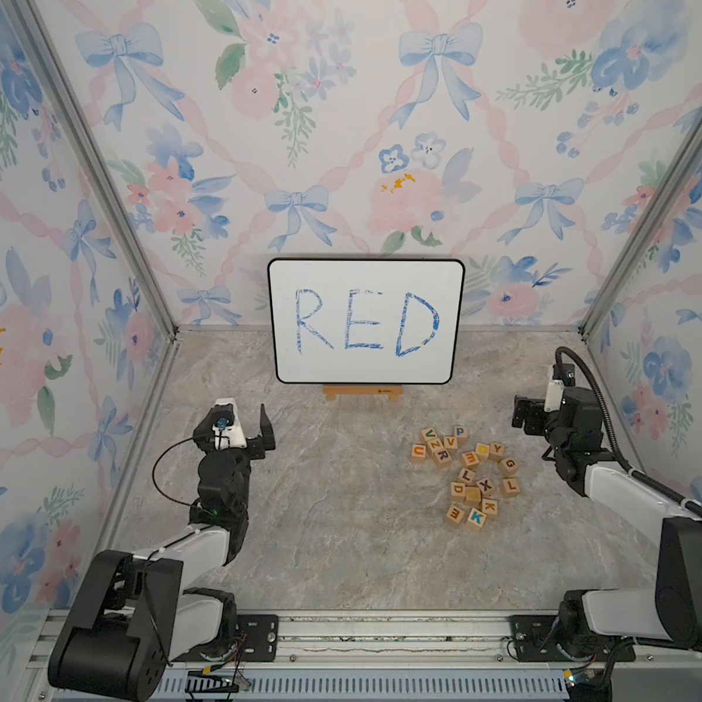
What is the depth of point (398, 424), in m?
1.05
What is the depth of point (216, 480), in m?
0.65
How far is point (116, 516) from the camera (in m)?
0.92
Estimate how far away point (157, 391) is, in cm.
113.8
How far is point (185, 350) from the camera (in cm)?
120.2
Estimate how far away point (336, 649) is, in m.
0.75
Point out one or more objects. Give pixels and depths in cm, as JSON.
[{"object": "wooden block letter E", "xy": [455, 514], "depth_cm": 87.5}, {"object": "wooden block letter K teal", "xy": [475, 519], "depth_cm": 86.5}, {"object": "wooden block letter G", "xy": [510, 465], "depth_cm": 94.2}, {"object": "wooden whiteboard easel stand", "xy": [393, 391], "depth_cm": 104.1}, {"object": "wooden block letter L", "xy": [510, 487], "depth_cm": 91.2}, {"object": "whiteboard with blue RED", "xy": [334, 321], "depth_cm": 98.4}]
